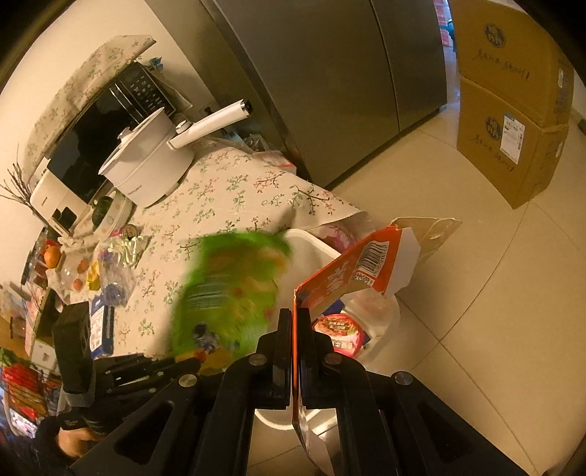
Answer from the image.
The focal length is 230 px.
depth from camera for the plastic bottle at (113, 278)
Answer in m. ~0.407 metres
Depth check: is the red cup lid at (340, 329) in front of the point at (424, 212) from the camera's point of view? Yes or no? yes
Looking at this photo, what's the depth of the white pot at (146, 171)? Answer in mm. ~403 millimetres
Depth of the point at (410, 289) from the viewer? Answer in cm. ~47.8 centimetres
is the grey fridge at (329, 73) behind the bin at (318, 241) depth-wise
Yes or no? yes
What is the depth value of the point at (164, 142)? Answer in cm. ~40.4 centimetres
